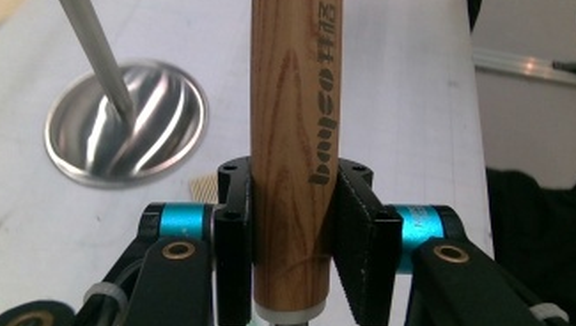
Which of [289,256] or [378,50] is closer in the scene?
[289,256]

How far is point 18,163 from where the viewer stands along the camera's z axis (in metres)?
0.31

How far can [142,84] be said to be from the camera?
1.176 feet

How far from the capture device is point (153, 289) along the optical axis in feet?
0.18

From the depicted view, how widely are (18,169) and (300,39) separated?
326mm

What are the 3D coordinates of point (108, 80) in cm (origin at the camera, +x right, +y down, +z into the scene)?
(-14.3, -6.6, 29.6)

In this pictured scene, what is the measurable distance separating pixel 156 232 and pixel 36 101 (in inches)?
13.95

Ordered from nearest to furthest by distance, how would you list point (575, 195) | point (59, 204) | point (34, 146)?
point (59, 204) → point (34, 146) → point (575, 195)

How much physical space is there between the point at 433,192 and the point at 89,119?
0.30m

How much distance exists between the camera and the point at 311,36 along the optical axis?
3.18 inches

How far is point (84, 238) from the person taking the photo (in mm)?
280

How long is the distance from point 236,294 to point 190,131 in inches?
10.93

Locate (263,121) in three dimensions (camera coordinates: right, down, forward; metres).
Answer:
(-0.006, -0.009, 0.084)

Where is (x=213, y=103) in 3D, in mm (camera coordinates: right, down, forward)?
(-71, -56, 360)

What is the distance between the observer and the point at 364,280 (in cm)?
7.5

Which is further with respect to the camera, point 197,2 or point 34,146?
point 197,2

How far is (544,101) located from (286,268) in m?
1.44

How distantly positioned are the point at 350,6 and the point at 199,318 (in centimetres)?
45.5

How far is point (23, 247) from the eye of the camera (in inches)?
10.72

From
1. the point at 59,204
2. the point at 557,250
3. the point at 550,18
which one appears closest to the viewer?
the point at 59,204

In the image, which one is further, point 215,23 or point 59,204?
point 215,23

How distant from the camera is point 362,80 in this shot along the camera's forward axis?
39.0 centimetres

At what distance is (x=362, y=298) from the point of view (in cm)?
7.7
